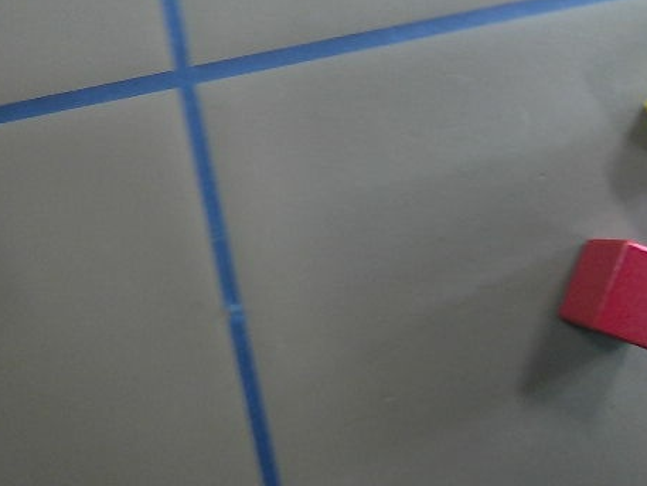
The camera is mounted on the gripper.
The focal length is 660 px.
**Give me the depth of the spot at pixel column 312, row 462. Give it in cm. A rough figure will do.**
38 cm

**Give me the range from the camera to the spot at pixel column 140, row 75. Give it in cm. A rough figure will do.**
38 cm

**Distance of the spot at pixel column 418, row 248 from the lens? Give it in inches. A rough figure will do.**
15 in

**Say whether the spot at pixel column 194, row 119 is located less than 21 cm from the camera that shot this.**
no

